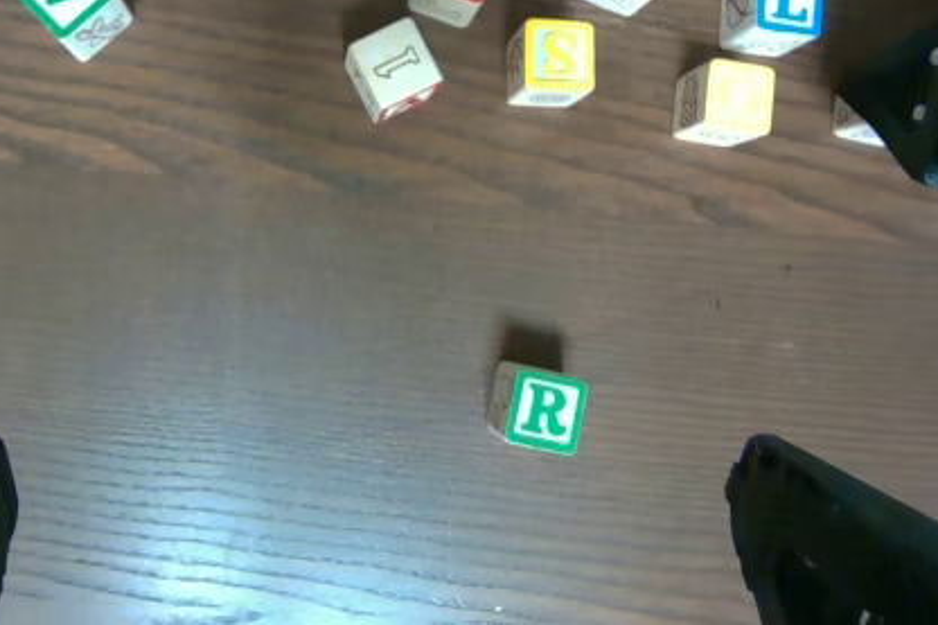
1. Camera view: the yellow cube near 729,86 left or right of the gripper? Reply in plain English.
Pretty sure it's right.
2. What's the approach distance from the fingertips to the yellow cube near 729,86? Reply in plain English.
Roughly 23.4cm.
